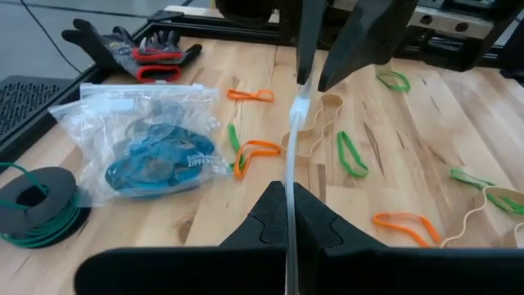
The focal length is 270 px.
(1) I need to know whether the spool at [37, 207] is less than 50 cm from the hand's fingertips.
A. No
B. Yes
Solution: B
